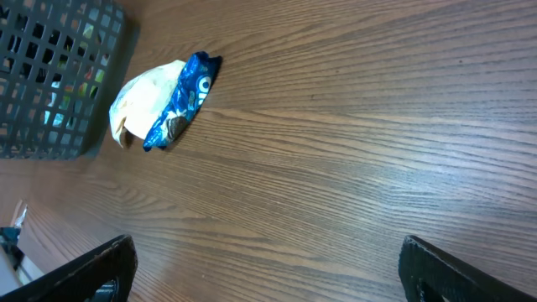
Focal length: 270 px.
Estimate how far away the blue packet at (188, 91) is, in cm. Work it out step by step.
Real size ≈ 16.6 cm
Endpoints: (159, 147), (208, 56)
Size in pixels = √((208 − 159)² + (147 − 56)²) = 103 px
Distance from the camera = focal length × real size ÷ size in pixels = 270 × 16.6 ÷ 103 = 43.5 cm
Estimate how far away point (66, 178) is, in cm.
68.7
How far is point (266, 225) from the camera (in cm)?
34.6
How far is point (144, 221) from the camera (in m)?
0.483
